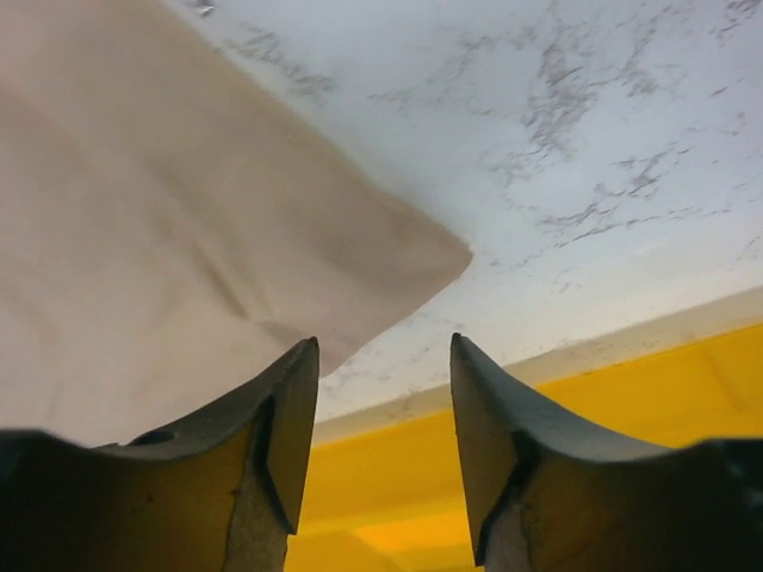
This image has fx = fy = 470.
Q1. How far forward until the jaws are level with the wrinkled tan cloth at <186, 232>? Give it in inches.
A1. 2.8 inches

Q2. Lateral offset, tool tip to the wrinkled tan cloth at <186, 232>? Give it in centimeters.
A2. 8.9 centimeters left

